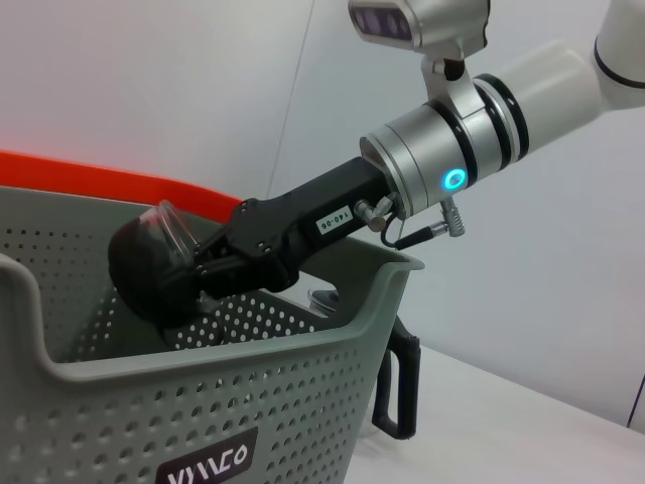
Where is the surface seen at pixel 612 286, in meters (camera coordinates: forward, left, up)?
(0.854, -0.407, -0.057)

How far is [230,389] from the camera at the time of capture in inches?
10.09

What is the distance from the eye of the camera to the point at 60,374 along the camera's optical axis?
0.186 meters

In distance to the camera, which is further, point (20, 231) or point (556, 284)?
point (556, 284)

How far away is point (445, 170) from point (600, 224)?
591mm

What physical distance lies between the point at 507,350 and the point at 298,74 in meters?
0.531

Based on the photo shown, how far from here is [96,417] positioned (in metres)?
0.207

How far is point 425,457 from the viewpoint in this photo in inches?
22.50

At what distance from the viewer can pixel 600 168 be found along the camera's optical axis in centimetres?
85.8

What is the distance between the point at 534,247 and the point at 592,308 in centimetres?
11.3

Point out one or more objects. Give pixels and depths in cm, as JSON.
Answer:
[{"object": "dark teacup", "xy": [151, 271], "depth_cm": 36.5}]

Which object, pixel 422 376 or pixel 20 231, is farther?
pixel 422 376

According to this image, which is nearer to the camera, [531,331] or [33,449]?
[33,449]

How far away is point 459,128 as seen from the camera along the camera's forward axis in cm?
35.5

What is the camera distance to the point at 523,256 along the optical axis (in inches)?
35.74

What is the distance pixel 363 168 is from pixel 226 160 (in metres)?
0.252

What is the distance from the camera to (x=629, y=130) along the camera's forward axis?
84.1cm

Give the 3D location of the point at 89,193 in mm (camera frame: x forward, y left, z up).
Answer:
(458, 168, 39)
